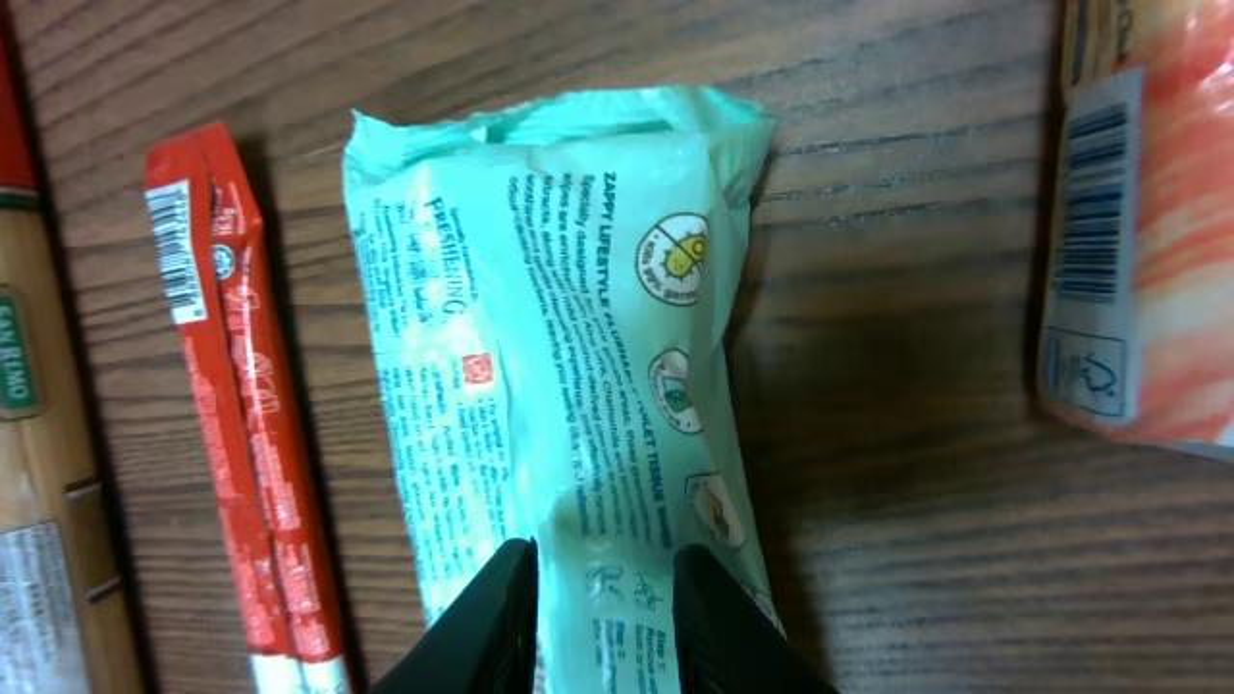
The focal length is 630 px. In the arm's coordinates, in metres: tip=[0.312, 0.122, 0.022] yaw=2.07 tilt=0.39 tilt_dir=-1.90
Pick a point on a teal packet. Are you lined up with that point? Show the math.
Teal packet: pixel (550, 213)
Where the gripper would land: (616, 563)
Gap right in the image ≈ -0.012 m
Gap up in the image ≈ 0.055 m
Image right, in the arm's axes = (cos(yaw), sin(yaw)) = (cos(2.07), sin(2.07)) = (-0.479, 0.878)
Image up, in the arm's axes = (-sin(yaw), cos(yaw)) = (-0.878, -0.479)
Move = gap right · image right + gap up · image up = -0.012 · (-0.479, 0.878) + 0.055 · (-0.878, -0.479) = (-0.043, -0.037) m
New position = tip + move = (0.312, 0.122) + (-0.043, -0.037) = (0.269, 0.085) m
Distance to move = √((-0.043)² + (-0.037)²) = 0.057 m
Lined up (within 0.02 m)? 0.057 ≥ 0.02, so no
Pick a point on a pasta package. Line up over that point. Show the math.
Pasta package: pixel (1138, 334)
Where the gripper would land: (616, 563)
Gap right in the image ≈ 0.068 m
Gap up in the image ≈ 0.038 m
Image right, in the arm's axes = (cos(yaw), sin(yaw)) = (cos(2.07), sin(2.07)) = (-0.479, 0.878)
Image up, in the arm's axes = (-sin(yaw), cos(yaw)) = (-0.878, -0.479)
Move = gap right · image right + gap up · image up = 0.068 · (-0.479, 0.878) + 0.038 · (-0.878, -0.479) = (-0.066, 0.042) m
New position = tip + move = (0.312, 0.122) + (-0.066, 0.042) = (0.246, 0.164) m
Distance to move = √((-0.066)² + 0.042²) = 0.078 m
Lined up already (within 0.02 m)? 0.078 ≥ 0.02, so no
